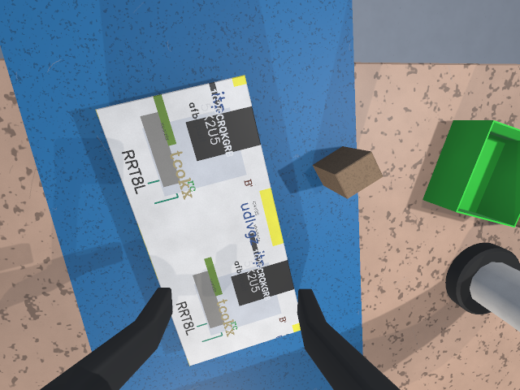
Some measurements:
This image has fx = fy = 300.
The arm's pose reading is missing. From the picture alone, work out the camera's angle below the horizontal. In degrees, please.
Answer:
74
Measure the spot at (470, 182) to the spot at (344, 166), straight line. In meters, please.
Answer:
0.193
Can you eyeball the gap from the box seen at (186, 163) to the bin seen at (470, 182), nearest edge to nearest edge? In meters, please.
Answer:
0.174
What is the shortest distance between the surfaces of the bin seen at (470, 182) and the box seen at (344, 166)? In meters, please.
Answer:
0.097
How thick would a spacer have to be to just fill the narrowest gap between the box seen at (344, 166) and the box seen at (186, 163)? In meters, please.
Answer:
0.053
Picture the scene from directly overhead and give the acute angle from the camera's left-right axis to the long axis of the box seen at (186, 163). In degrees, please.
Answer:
77
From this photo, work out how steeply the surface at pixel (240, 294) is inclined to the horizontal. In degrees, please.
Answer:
0
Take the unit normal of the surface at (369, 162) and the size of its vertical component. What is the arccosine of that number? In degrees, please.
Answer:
0
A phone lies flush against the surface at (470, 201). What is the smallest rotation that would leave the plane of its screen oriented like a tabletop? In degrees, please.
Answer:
0
